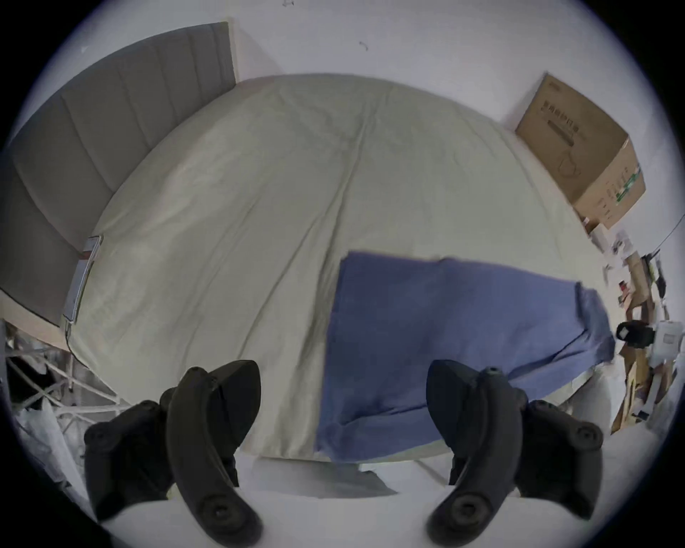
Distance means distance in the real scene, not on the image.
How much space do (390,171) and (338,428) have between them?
32.6cm

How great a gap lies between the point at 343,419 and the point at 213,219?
26.1 centimetres

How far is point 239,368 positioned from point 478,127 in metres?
0.897

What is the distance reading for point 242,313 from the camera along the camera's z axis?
0.172m

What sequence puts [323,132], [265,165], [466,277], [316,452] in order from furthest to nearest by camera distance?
[323,132] → [265,165] → [466,277] → [316,452]

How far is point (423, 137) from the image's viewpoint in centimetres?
35.4

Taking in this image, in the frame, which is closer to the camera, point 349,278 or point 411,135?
point 349,278

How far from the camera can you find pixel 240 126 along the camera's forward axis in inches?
12.76

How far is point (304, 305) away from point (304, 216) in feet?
0.341

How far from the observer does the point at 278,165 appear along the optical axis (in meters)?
0.263

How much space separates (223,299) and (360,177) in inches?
9.10

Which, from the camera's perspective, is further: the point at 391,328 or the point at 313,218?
the point at 313,218

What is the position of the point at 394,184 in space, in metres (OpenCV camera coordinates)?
(0.073, -0.127, 0.264)

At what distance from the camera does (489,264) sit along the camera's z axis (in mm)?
225

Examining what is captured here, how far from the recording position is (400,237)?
225 millimetres

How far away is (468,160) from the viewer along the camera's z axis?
34.2 cm

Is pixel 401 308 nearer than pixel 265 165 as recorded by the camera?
Yes

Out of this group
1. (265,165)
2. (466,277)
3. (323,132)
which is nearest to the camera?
(466,277)

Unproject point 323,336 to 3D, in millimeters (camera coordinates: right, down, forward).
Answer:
(-17, 54, 172)

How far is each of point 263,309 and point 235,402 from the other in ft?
0.384

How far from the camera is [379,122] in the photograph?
1.179 ft

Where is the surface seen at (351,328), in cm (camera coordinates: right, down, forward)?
(0.8, 4.8, 17.7)

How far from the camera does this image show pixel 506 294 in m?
0.207
